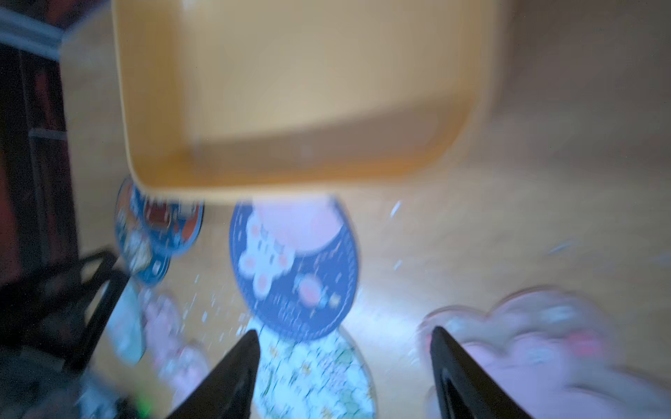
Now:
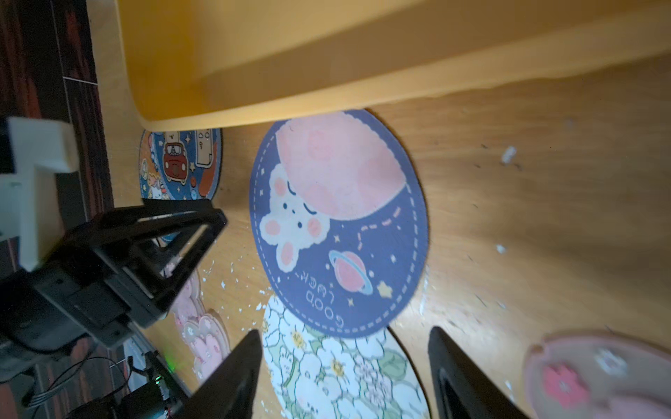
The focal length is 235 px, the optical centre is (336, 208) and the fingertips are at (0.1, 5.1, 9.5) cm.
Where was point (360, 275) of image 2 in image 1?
[318, 291]
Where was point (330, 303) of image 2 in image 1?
[298, 315]
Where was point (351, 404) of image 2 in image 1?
[317, 395]
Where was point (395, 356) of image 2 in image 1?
[346, 347]
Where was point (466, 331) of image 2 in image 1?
[386, 319]
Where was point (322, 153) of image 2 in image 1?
[286, 204]
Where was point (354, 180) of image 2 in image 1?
[310, 222]
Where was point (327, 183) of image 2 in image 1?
[292, 225]
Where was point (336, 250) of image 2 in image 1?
[300, 273]
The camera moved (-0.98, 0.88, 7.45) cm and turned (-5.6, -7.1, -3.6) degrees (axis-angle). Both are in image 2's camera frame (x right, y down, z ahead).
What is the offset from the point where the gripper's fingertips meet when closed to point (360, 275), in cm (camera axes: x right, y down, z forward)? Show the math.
Match in image 1: (318, 291)
Lens distortion: small
Corrected for the turn = (318, 291) rotated by (5.6, 7.1, 3.6) degrees = (343, 265)
Disparity in x = 343 - 360 = -17 px
Pixels from centre = 343 - 336 = 7 px
Depth = (focal length × move right - pixels from centre × move ahead) / disparity = (235 × (-0.98) - 7 × 7.45) / (-17) = (-230.3 - 52.15) / (-17) = -282.45 / (-17) = 16.6 cm
Right of the camera ≈ 1.7 cm
Down from the camera ≈ 4.4 cm
Offset = (right, down, depth) - fingertips = (1.7, 4.4, 16.6) - (0.1, 5.1, 9.5) = (1.6, -0.7, 7.1) cm
Between the fingers? no
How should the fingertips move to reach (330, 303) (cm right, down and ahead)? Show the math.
Match in image 1: (298, 315)
Lens distortion: small, but non-square pixels can throw off triangulation
Depth ≈ 19.5 cm
Right of the camera ≈ -0.5 cm
Down from the camera ≈ 7.3 cm
Offset = (right, down, depth) - fingertips = (-0.5, 7.3, 19.5) - (0.1, 5.1, 9.5) = (-0.6, 2.2, 10.0) cm
Between the fingers? no
